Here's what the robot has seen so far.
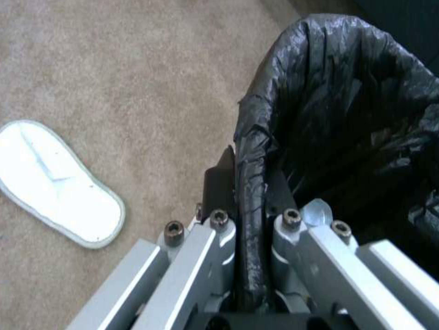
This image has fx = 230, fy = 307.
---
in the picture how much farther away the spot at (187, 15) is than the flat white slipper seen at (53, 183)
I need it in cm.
30.0
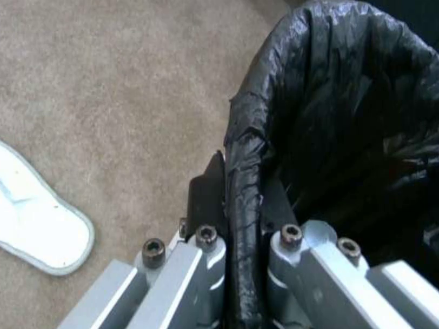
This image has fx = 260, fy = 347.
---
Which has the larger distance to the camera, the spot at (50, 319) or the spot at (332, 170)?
spot at (50, 319)
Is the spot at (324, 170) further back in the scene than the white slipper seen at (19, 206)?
No
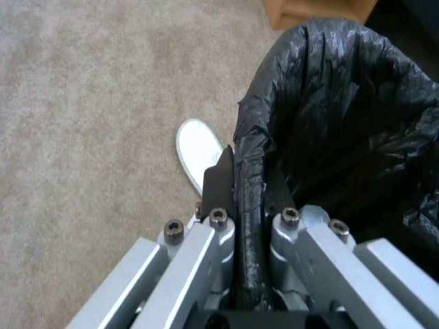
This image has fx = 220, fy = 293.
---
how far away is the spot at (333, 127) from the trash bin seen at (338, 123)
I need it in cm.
0.4
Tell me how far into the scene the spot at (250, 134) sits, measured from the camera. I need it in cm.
11.4
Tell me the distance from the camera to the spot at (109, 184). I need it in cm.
47.8
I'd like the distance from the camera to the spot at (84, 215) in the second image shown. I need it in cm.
43.3
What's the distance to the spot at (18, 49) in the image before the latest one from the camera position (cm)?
56.6
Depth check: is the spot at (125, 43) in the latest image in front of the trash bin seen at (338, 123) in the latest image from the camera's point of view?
No
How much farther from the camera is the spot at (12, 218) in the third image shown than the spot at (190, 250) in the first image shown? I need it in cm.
33.5
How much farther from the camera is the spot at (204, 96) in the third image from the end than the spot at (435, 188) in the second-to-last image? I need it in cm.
42.3
